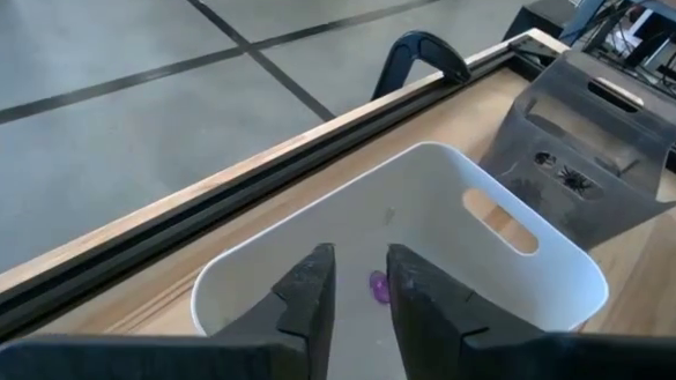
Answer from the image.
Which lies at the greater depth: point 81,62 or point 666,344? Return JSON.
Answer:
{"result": "point 81,62"}
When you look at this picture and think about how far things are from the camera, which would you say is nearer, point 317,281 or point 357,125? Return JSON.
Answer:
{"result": "point 317,281"}
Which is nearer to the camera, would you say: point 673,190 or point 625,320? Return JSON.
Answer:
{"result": "point 625,320"}
